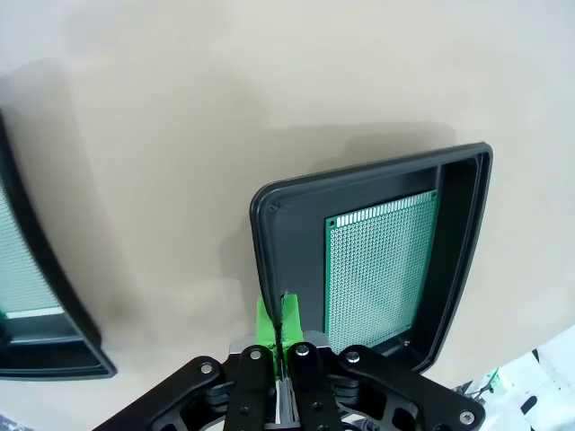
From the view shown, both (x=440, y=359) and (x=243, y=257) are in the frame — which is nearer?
(x=243, y=257)

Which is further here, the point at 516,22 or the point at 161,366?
the point at 161,366

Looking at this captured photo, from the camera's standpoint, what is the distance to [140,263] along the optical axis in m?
0.168

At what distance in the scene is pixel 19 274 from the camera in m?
0.151

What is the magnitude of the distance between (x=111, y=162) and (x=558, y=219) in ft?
1.204

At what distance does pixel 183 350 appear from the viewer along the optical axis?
0.204m

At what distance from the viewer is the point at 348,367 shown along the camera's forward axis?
0.099 metres

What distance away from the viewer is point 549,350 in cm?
68.2

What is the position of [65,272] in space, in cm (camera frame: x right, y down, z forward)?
(-13.1, 3.1, 15.9)

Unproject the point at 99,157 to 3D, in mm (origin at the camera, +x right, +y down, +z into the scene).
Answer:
(-91, -30, 137)

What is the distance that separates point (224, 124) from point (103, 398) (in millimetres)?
244

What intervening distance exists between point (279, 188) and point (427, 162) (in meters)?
0.065

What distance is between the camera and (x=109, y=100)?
127 mm

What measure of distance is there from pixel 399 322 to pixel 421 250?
5.8cm

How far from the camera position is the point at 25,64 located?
106 mm

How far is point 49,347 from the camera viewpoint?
17.7 cm

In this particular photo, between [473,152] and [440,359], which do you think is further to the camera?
[440,359]

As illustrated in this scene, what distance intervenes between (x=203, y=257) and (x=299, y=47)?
0.392 ft

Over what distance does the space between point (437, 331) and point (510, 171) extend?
128 millimetres

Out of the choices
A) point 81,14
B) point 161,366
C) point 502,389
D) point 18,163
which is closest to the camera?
point 81,14

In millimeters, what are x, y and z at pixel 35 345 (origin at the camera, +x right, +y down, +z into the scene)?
(-187, 93, 176)

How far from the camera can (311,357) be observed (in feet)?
0.338

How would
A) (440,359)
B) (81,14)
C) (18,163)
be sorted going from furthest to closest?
(440,359) > (18,163) > (81,14)
